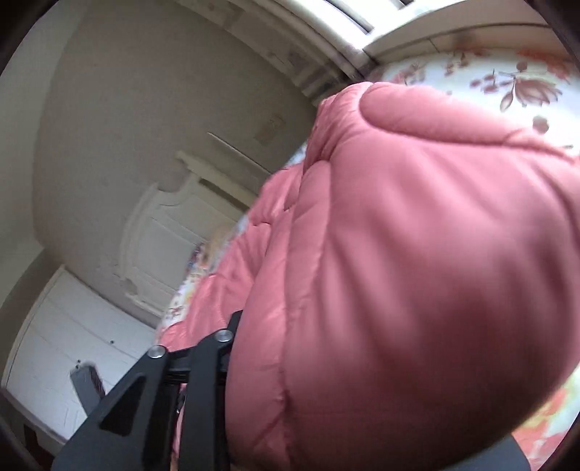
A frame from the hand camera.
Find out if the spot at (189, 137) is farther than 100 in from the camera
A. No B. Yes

A.

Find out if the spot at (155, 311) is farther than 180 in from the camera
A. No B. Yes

A.

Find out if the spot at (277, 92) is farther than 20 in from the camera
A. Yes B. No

A.

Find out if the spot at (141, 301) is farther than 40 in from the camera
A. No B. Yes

B.

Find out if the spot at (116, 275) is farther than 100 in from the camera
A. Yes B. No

B.

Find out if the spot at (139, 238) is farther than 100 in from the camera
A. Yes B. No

B.

